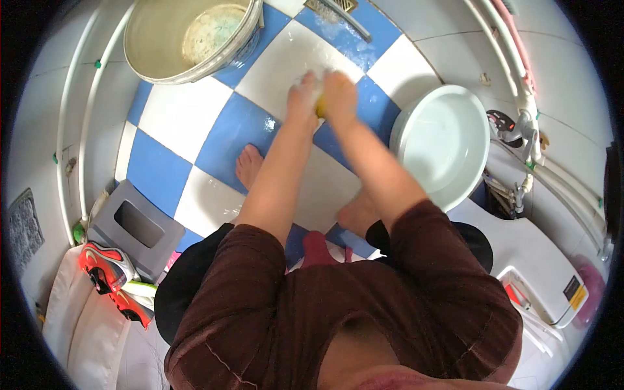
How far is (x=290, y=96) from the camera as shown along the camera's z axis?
32.9cm

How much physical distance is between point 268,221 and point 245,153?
0.265 metres

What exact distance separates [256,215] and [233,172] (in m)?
0.275

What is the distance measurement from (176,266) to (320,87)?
42.7 cm

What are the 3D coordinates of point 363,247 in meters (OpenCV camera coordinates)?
(0.209, 0.226, 0.789)

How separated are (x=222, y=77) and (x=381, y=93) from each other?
0.434 meters

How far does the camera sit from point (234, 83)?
0.433 metres

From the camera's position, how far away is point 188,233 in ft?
1.995

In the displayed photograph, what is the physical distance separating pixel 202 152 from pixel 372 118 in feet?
1.627

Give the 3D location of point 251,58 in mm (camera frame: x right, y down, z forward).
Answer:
(-154, -334, 399)

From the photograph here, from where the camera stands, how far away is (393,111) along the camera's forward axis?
523 mm

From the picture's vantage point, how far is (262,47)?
0.393m

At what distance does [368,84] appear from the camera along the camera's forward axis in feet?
1.570

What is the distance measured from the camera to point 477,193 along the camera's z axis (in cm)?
65.3

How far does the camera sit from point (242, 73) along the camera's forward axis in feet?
1.381

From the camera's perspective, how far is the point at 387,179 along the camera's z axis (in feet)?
1.016

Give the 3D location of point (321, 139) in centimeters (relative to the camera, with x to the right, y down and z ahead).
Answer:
(2.2, -14.2, 52.2)
